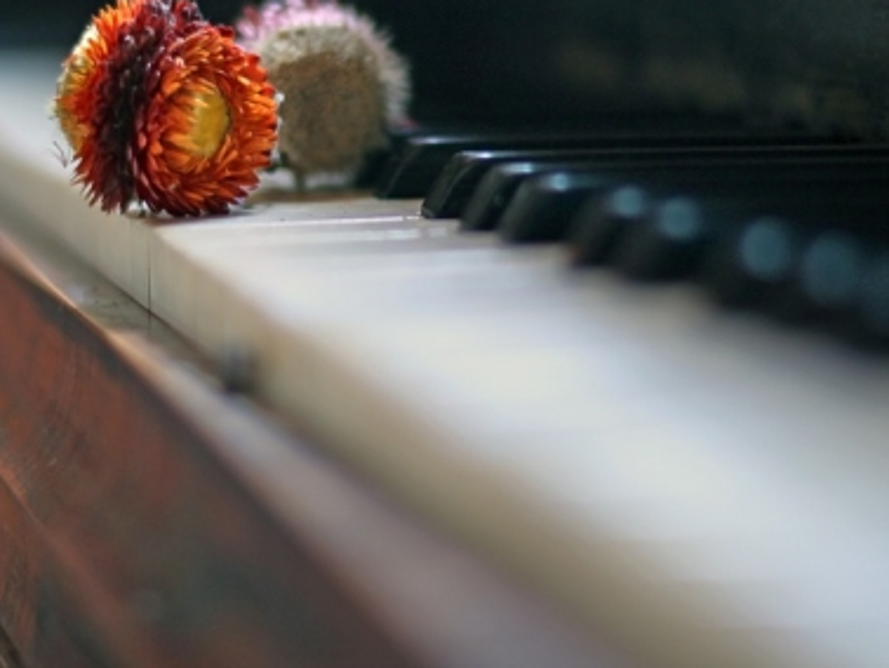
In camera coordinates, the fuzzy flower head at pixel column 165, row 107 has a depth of 0.52 metres.
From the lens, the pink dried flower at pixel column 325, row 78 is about 0.57 metres away.
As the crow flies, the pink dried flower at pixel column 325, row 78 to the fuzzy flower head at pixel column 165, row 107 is 0.06 metres.
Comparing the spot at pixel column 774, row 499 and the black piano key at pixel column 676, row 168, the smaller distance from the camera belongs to the spot at pixel column 774, row 499.
